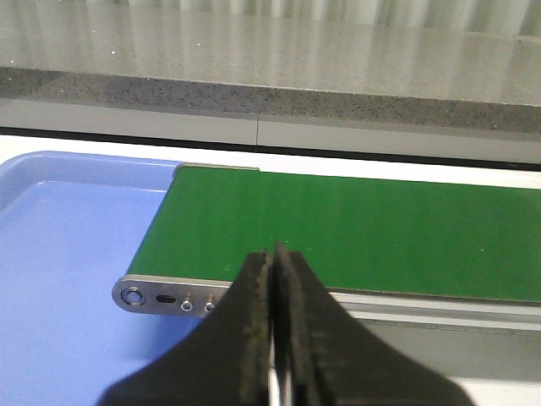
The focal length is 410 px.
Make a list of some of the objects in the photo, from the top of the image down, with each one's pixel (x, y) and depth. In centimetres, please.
- blue mat: [72, 225]; 40.8 cm
- green metal box: [448, 250]; 29.9 cm

